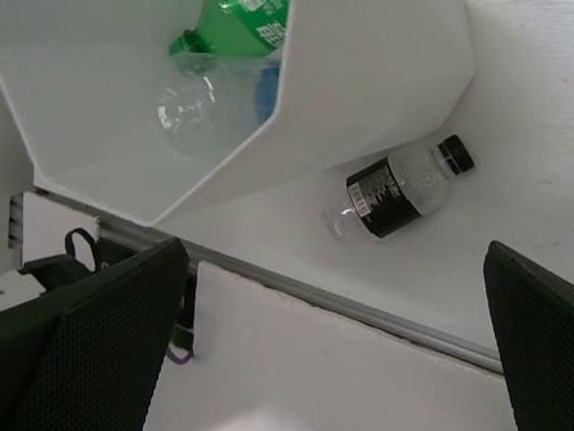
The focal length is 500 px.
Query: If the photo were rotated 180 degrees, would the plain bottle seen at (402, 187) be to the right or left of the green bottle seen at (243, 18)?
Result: left
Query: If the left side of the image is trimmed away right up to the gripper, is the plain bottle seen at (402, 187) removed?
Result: no
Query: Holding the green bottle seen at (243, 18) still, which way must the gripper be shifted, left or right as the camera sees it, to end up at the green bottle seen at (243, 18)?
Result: left
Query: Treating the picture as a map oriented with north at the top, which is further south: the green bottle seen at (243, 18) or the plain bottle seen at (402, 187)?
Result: the plain bottle
